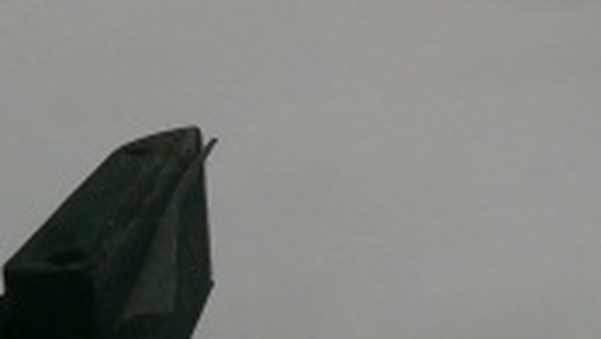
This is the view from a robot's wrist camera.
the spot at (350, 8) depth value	30 cm.
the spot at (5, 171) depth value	23 cm.
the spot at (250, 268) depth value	21 cm.
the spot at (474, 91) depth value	27 cm.
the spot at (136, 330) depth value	8 cm.
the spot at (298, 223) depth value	22 cm.
